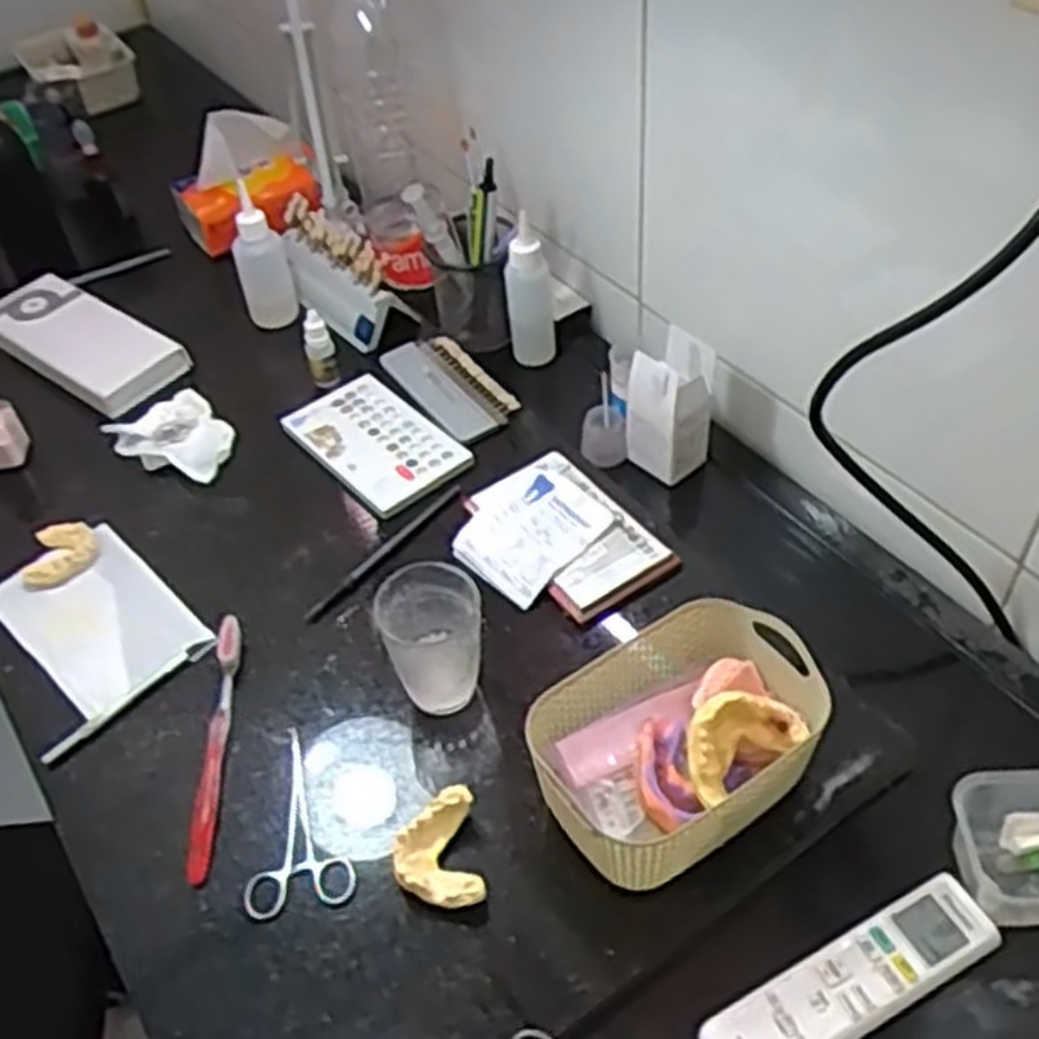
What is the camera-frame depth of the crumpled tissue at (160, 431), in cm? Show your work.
Opposite edges: (102, 432), (236, 433)
Actual size parallel to the image plane: about 11.5 cm
Apparent size = sqrt((236 - 102)^2 + (433 - 432)^2) = 134 px
Focal length: about 1060 px
Depth = focal length * actual size / apparent size = 1060 * 11.5 / 134 = 91.0 cm
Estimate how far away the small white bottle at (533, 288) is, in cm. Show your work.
Opposite edges: (521, 210), (536, 367)
Actual size parallel to the image plane: about 14.5 cm
Apparent size = sqrt((536 - 521)^2 + (367 - 210)^2) = 158 px
Depth = focal length * actual size / apparent size = 1060 * 14.5 / 158 = 97.3 cm
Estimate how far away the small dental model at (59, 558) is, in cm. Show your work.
Opposite edges: (23, 584), (93, 530)
Actual size parallel to the image plane: about 7.0 cm
Apparent size = sqrt((93 - 23)^2 + (584 - 530)^2) = 88 px
Depth = focal length * actual size / apparent size = 1060 * 7.0 / 88 = 84.3 cm
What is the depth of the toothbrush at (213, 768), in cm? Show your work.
Opposite edges: (234, 616), (194, 887)
Actual size parallel to the image plane: about 18.3 cm
Apparent size = sqrt((234 - 194)^2 + (887 - 616)^2) = 274 px
Depth = focal length * actual size / apparent size = 1060 * 18.3 / 274 = 70.8 cm
